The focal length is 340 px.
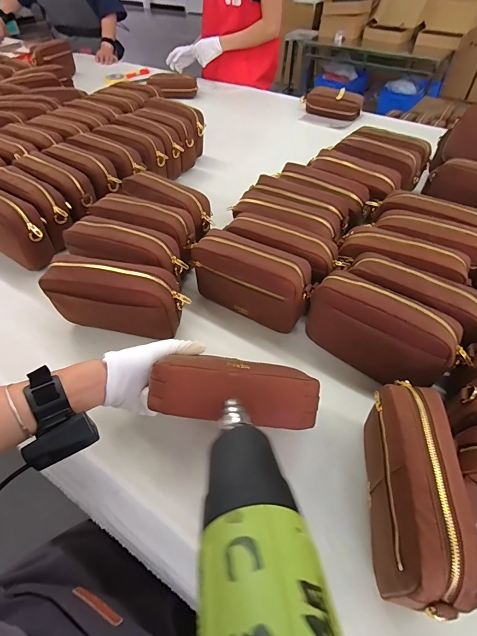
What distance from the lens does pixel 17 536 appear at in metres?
0.627

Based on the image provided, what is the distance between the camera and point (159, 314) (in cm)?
48.6

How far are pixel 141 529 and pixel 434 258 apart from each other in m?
0.527

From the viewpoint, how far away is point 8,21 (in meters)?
1.642

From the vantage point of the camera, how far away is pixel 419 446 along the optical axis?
1.035 feet

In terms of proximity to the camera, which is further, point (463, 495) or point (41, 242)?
point (41, 242)

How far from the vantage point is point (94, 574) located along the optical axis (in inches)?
18.12

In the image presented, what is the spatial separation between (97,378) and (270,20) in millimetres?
1503

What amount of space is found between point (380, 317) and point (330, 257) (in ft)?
0.435

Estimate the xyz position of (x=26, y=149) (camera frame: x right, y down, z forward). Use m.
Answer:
(-0.450, -0.358, 0.721)

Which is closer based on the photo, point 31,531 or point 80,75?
point 31,531

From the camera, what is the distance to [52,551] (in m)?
0.462

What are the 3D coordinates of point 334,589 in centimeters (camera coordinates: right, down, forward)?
(9.8, 27.6, 34.6)

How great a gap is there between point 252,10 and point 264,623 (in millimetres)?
1703

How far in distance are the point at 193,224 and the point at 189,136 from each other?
1.285 ft

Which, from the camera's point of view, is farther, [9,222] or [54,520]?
[54,520]

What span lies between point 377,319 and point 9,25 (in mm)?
2278

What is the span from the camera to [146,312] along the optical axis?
482 mm

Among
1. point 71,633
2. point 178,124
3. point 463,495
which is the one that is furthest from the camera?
point 178,124

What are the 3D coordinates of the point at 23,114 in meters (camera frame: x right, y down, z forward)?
(-0.551, -0.521, 0.872)

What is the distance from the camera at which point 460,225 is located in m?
0.536

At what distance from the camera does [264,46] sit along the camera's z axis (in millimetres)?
1340

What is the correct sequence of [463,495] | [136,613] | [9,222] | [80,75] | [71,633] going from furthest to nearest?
[80,75]
[9,222]
[136,613]
[71,633]
[463,495]
